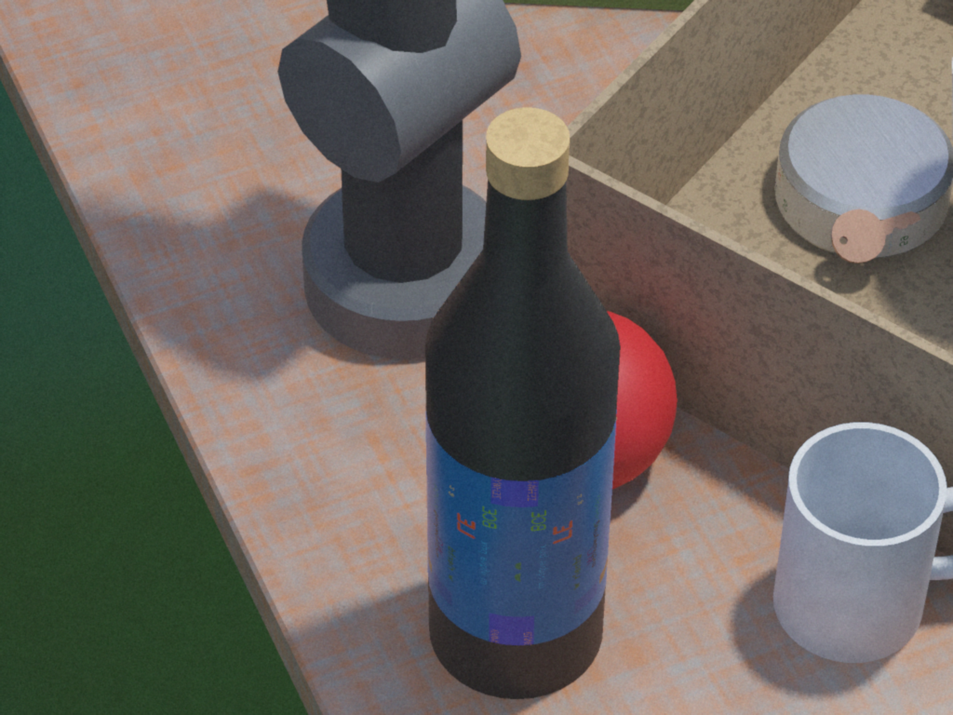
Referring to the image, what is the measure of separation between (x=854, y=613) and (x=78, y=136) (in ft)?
1.580

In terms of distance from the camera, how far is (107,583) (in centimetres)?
230.9

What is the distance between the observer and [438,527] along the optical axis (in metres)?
1.206

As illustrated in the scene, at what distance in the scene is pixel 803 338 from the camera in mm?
1283

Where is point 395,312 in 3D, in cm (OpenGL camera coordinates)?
(-3.8, 2.1, -136.6)

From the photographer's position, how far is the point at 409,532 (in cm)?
132.5

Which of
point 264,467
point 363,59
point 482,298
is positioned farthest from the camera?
point 264,467

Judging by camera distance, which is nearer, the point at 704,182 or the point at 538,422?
the point at 538,422

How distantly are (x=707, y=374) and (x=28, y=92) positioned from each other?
1.304ft

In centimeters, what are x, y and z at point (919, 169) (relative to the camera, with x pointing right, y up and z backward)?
(21.2, 9.0, -142.1)

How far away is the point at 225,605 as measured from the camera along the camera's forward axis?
2.296 metres

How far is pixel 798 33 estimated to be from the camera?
4.906 ft

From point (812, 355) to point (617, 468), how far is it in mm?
99

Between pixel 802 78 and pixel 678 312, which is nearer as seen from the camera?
pixel 678 312

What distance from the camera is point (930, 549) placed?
4.071ft

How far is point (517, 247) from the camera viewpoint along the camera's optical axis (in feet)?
3.562

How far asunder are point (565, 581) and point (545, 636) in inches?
1.38
